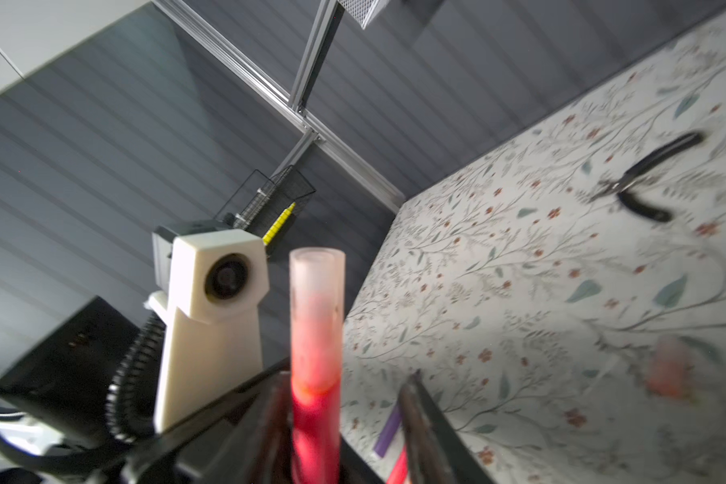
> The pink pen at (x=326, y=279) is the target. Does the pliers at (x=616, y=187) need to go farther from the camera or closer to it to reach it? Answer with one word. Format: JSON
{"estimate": "closer"}
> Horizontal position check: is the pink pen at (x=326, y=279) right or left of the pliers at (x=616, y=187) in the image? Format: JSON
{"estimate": "left"}
